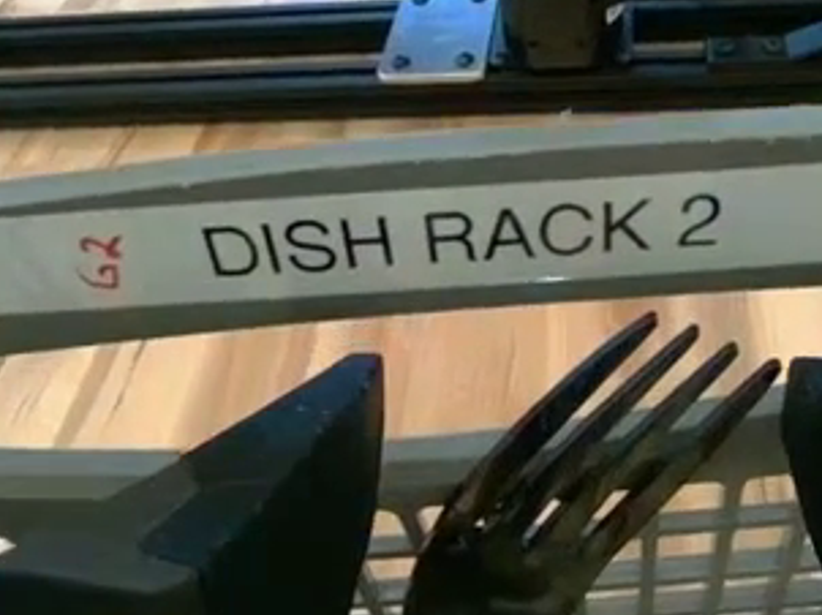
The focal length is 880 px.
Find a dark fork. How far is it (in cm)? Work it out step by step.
Pixel: (567, 472)
Edge pixels: (488, 455), (610, 559)
Size in the image = √((610 - 488)² + (559 - 455)²) = 160 px
True size ≈ 2.2 cm
Depth = focal length · true size / size in the image = 880 · 2.2 / 160 = 12.1 cm
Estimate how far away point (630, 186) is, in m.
0.09
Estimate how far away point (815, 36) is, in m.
0.40
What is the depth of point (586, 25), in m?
0.38
